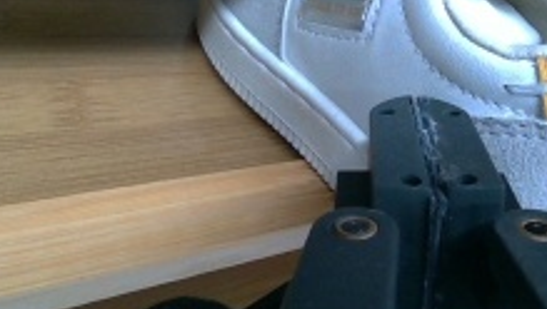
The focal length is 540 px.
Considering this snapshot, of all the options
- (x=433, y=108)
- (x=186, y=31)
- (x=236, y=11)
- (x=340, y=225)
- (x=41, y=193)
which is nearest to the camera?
(x=340, y=225)

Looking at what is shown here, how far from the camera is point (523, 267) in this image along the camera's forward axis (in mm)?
60

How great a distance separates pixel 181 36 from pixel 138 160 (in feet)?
0.187

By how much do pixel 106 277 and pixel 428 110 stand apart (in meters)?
0.070

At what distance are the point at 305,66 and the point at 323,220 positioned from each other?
6.6 cm

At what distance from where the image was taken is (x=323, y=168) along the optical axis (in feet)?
0.423

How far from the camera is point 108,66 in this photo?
0.159 metres

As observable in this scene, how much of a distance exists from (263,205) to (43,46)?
7.8 cm

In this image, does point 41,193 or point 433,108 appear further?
point 41,193

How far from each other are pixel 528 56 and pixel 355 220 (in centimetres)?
5.3

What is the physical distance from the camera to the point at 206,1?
0.165 meters

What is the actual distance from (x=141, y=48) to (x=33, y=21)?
3.0cm

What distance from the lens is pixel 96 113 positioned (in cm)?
14.5

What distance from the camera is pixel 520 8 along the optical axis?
14.2 cm

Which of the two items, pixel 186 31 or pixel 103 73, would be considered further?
pixel 186 31

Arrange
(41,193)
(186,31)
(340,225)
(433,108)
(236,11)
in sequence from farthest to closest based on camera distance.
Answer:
(186,31) > (236,11) > (41,193) > (433,108) > (340,225)

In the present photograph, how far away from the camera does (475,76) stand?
10.4cm

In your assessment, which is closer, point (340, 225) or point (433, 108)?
point (340, 225)

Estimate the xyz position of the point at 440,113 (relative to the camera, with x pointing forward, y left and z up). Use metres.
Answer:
(0.097, -0.031, 0.008)

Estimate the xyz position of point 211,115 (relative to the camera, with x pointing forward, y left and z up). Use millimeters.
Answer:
(154, 17, 11)

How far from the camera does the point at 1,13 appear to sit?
163mm

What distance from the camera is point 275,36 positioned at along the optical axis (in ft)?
0.451

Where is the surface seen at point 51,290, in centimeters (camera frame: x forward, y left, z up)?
(10.9, 4.0, -2.5)
